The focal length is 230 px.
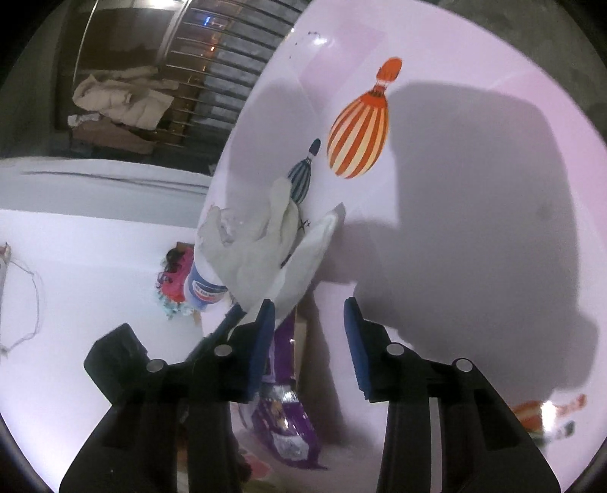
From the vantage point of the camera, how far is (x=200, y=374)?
61 mm

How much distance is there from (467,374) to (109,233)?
4.945ft

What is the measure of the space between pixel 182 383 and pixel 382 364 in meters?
0.068

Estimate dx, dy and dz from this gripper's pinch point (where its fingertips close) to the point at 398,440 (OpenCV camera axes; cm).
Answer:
(2.0, 0.9, -8.9)

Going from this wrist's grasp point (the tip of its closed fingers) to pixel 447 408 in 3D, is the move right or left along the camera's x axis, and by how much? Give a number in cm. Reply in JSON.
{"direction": "right", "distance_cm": 4.2}

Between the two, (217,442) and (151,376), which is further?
(151,376)

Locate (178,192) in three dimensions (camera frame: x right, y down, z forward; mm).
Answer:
(-803, -357, 1228)

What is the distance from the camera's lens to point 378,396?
0.061 m

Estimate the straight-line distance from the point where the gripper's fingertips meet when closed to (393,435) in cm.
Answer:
9.0

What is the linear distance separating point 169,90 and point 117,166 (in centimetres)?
93.0

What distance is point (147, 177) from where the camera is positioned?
1075mm

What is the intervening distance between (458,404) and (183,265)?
1.386 m

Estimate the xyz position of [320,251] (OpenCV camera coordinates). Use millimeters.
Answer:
(6, 0, 148)

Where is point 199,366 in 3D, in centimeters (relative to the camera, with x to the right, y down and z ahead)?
(-3.7, 3.8, 6.5)

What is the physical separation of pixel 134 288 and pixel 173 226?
19.57 inches

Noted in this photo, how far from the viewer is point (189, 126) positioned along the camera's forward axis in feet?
6.258

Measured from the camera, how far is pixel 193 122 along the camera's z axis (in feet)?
6.237

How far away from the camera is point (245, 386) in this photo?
0.060 m

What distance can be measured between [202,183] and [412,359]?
1488 mm

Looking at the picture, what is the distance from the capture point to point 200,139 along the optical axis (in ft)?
6.828

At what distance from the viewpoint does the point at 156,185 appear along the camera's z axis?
114.2 centimetres

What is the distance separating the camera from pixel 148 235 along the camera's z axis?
1113mm
